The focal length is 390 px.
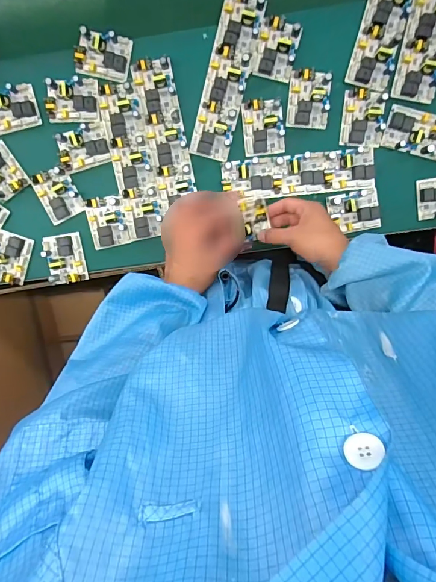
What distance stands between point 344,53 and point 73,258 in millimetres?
540

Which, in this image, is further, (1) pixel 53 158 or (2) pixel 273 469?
(1) pixel 53 158

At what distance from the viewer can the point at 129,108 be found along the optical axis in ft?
2.002

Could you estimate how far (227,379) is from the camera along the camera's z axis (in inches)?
12.00

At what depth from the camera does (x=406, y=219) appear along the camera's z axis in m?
0.633

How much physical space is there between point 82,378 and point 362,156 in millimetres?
524

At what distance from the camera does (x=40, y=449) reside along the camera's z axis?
0.347 meters

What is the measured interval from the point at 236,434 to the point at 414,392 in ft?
0.422

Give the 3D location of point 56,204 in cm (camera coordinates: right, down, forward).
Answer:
(-26.4, -14.1, 63.3)

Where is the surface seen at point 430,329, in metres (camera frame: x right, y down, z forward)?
(0.160, 0.029, 0.291)

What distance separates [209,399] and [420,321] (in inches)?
6.91

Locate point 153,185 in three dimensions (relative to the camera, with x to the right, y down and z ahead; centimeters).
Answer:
(-10.4, -17.1, 62.6)

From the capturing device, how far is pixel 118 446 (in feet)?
0.813

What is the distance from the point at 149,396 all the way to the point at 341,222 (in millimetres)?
457

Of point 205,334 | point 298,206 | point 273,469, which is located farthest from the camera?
point 298,206

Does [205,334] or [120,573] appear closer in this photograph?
[120,573]

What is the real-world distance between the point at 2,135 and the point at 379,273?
612 mm

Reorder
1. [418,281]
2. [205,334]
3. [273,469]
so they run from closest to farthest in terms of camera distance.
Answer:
1. [273,469]
2. [205,334]
3. [418,281]

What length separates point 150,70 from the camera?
0.599m

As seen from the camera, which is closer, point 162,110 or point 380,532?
point 380,532

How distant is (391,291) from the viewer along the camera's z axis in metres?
0.422

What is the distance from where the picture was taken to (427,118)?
23.51 inches

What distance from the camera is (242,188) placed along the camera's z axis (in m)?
0.623
